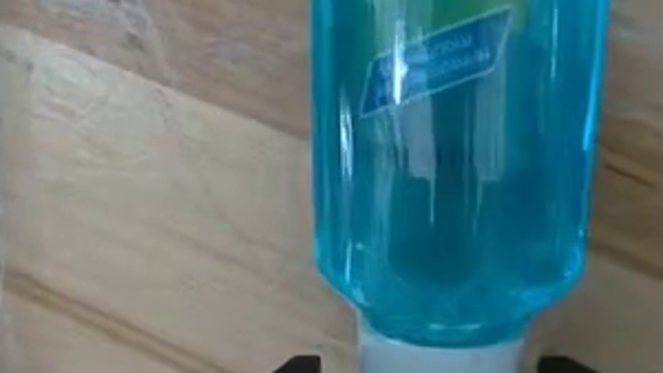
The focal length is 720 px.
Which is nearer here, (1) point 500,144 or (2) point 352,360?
(1) point 500,144

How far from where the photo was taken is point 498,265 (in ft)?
0.262

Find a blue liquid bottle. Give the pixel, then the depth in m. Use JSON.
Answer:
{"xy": [465, 93], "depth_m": 0.076}

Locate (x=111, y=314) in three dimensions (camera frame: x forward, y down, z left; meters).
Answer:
(0.116, 0.021, 0.035)

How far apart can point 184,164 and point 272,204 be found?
0.048 ft

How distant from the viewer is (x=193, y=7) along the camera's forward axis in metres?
0.102

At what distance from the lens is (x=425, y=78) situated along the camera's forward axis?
77 millimetres

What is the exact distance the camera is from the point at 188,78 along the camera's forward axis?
0.104 metres

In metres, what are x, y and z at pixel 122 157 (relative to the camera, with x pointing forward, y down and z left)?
(0.110, -0.004, 0.031)

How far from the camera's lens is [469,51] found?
7.6cm

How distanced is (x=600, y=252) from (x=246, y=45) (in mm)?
55

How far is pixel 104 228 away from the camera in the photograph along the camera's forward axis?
0.371 feet

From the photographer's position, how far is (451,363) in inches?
3.27

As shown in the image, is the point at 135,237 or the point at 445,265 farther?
the point at 135,237

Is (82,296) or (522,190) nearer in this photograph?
(522,190)

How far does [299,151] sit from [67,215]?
4.1 centimetres

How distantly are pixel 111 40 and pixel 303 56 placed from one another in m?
0.029

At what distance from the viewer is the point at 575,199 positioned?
0.082m
